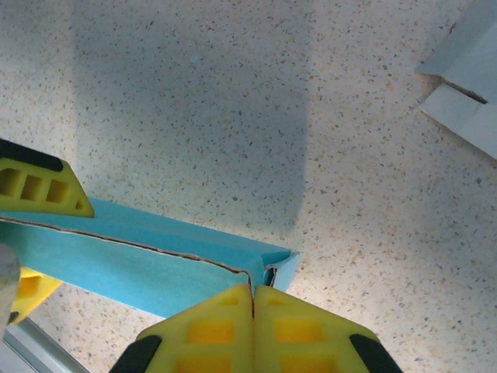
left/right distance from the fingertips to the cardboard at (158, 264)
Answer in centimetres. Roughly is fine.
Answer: 3 left
